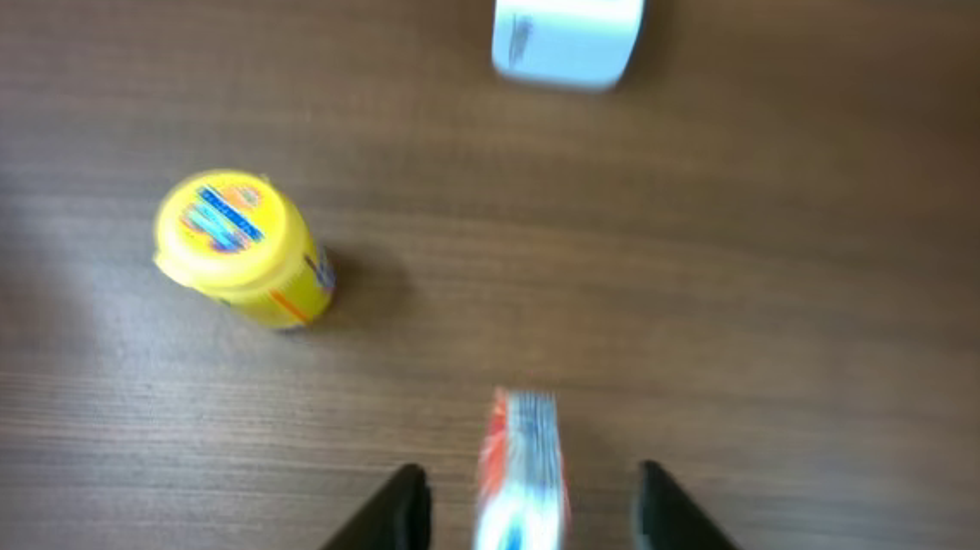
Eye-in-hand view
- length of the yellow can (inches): 3.6
